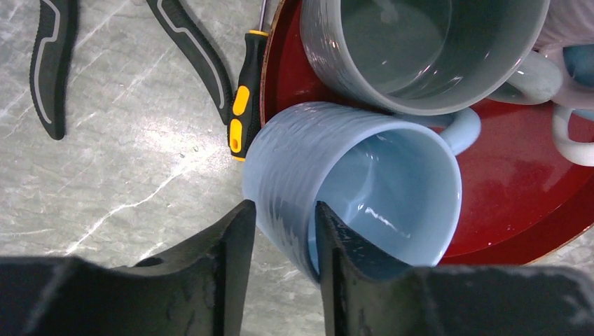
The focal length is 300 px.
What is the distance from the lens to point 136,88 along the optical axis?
0.676 ft

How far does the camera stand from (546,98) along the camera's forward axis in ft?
0.492

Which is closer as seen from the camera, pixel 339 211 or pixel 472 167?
pixel 339 211

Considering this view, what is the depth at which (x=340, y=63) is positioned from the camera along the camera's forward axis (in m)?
0.133

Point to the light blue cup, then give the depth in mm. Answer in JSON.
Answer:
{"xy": [364, 189], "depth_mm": 212}

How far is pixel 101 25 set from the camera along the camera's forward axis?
19.1 cm

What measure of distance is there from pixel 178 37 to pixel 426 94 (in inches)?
5.97

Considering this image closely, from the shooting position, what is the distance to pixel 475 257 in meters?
0.272

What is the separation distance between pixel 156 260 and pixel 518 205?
0.295 metres

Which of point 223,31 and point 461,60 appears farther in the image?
point 223,31

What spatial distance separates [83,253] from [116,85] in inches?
5.76

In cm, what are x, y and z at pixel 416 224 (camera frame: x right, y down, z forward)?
(6.9, 3.1, 17.3)

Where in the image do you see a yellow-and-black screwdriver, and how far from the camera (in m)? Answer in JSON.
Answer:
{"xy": [245, 105], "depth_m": 0.193}

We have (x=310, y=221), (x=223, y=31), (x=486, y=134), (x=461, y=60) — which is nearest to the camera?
(x=310, y=221)

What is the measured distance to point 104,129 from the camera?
0.215 m

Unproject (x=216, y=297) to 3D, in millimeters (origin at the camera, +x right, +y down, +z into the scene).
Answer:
(-21, 34, 80)

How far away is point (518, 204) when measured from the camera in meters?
0.261

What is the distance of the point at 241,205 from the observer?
13.1 cm

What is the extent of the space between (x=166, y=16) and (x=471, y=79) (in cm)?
17.5
